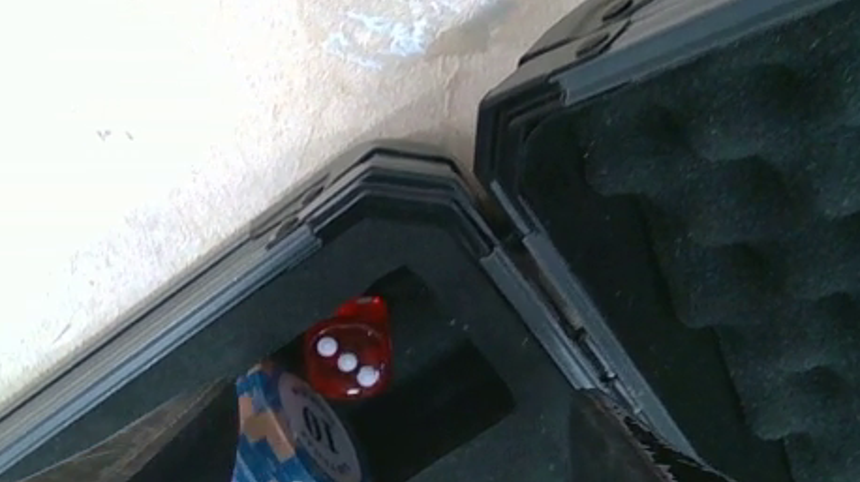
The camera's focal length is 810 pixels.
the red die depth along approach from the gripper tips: 1.9 cm.
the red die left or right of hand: Left.
